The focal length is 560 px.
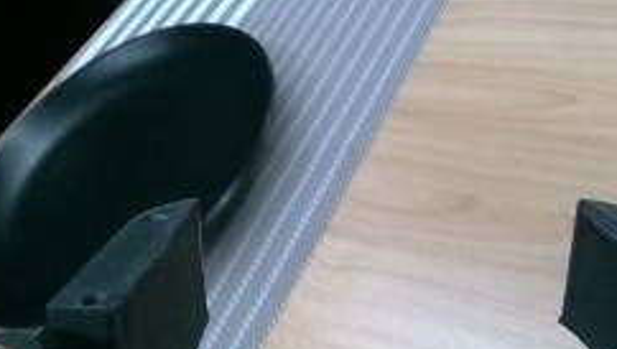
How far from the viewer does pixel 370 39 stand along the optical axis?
32.5cm

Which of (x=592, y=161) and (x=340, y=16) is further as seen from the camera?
(x=340, y=16)

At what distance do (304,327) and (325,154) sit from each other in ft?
0.303

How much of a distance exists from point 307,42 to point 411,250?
173mm

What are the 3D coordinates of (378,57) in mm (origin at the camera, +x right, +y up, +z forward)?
(39, 65, 311)

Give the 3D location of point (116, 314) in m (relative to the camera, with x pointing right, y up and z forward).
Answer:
(-0.023, -0.017, 0.066)

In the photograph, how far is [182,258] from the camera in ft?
0.293

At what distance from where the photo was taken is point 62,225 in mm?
327

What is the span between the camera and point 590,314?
0.286 ft

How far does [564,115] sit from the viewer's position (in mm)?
235

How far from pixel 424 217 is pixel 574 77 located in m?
0.095

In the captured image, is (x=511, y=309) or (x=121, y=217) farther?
(x=121, y=217)

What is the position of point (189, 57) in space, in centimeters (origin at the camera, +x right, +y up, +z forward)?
(-7.4, 7.4, 35.8)

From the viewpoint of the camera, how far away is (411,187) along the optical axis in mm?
245

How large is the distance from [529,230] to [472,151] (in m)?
0.049

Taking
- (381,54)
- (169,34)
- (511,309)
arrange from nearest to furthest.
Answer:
(511,309)
(381,54)
(169,34)

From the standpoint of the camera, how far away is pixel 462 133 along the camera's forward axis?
0.252 m

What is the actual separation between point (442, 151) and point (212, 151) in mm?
130

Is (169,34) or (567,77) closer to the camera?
(567,77)

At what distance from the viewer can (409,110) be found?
0.276 m

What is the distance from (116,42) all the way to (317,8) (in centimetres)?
18.7

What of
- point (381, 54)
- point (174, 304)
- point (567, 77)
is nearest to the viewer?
point (174, 304)

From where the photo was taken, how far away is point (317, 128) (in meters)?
0.295
